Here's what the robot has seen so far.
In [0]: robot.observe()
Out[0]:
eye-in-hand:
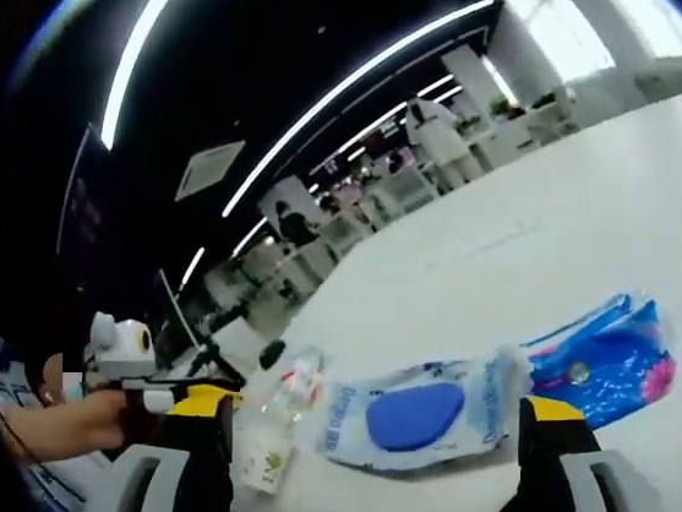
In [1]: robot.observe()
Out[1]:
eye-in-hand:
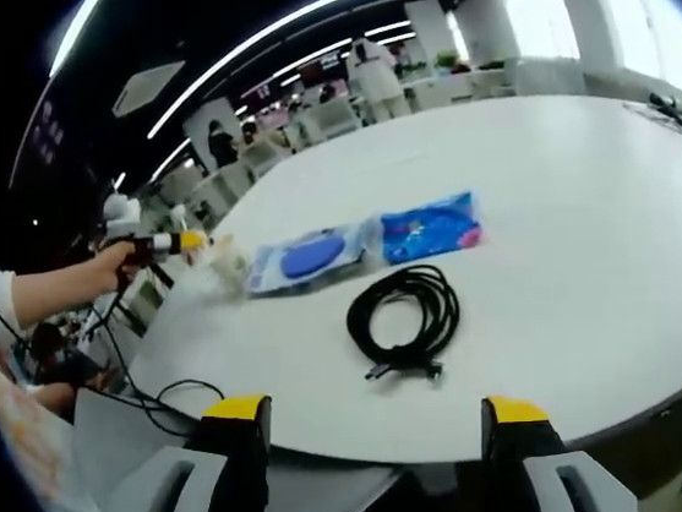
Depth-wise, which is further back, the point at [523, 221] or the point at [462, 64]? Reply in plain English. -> From the camera's viewpoint, the farther of the point at [523, 221] and the point at [462, 64] is the point at [462, 64].
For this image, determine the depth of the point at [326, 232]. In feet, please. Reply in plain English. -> In camera coordinates, the point at [326, 232] has a depth of 1.4 feet.
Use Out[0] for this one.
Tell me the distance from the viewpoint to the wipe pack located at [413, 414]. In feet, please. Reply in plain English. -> The picture puts the wipe pack located at [413, 414] at a depth of 0.7 feet.
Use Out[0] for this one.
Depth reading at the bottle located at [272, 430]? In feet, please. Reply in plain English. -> The picture puts the bottle located at [272, 430] at a depth of 0.9 feet.
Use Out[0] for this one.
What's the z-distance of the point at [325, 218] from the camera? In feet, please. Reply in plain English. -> The estimated depth of the point at [325, 218] from the camera is 9.6 feet.
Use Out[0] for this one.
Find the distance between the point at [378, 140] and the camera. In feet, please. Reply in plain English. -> The z-distance from the camera to the point at [378, 140] is 10.2 feet.
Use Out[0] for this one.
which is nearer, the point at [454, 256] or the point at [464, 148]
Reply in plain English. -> Between the point at [454, 256] and the point at [464, 148], the one more in the foreground is the point at [454, 256].
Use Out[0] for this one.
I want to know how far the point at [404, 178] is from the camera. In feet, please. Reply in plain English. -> The point at [404, 178] appears at a camera distance of 8.5 feet.
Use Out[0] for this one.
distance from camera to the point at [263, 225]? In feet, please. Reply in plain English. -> Looking through the camera, the point at [263, 225] is about 16.8 feet away.
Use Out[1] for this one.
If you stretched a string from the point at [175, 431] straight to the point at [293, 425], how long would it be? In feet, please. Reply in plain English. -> The estimated distance from the point at [293, 425] to the point at [175, 431] is 0.7 feet.
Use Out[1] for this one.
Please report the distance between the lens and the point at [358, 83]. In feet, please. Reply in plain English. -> The depth at the point at [358, 83] is 7.7 feet.
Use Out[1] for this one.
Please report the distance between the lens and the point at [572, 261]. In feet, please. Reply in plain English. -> The depth of the point at [572, 261] is 0.6 feet.
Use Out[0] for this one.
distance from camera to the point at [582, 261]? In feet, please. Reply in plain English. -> The camera sees the point at [582, 261] at a depth of 0.7 feet.
